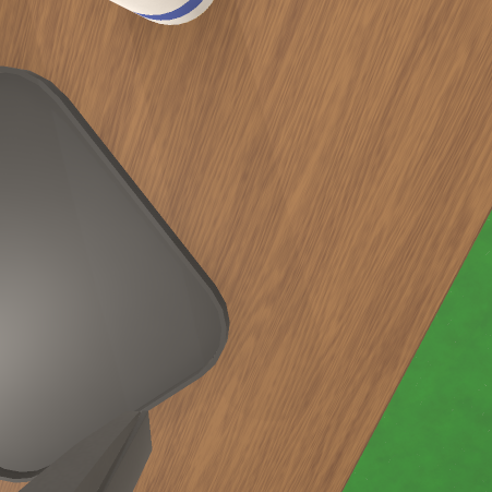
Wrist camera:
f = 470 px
am i left of the tray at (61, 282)
Write 1 for yes and 0 for no. -> 0
gripper cam: up or down to line up with point (486, 62)? -> Up, in its own frame.
Sideways distance, fingertips to point (91, 304)? Round it. -> 0.17 meters left, more or less.
